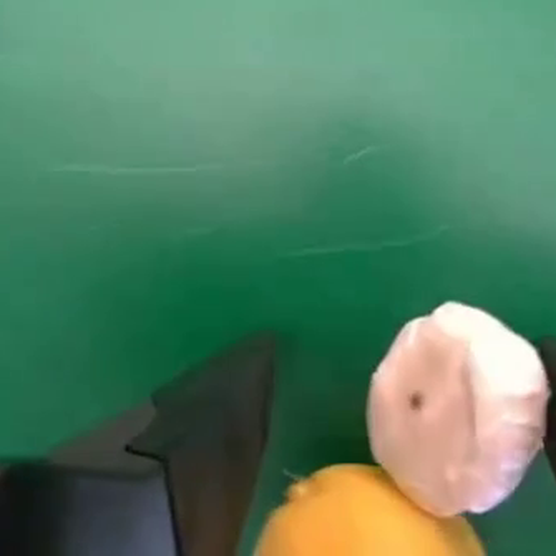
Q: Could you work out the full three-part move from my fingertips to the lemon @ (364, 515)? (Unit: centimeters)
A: 0.9 centimeters to the left, 2.1 centimeters down and 2.2 centimeters back, relative to the hand.
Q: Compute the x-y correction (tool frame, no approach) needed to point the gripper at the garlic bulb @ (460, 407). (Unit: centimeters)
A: Move the gripper 0.7 centimeters to the right and 0.0 centimeters down.
